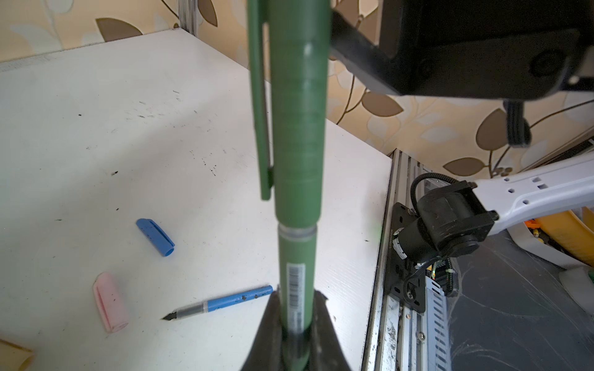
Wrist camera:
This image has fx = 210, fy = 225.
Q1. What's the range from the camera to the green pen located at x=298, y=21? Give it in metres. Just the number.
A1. 0.038

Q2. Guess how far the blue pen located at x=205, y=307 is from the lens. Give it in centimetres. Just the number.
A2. 24.0

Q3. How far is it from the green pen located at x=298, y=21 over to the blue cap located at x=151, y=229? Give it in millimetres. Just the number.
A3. 305

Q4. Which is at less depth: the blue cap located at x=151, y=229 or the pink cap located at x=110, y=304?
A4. pink cap

